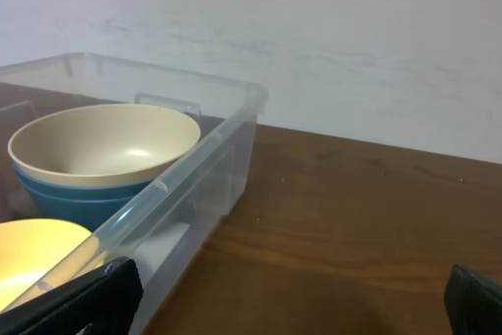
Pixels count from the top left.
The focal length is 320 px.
For alignment with the container at (147, 220), the direction of travel is left.
The approach-axis offset between the TCP and the container at (147, 220) is 84 millimeters.
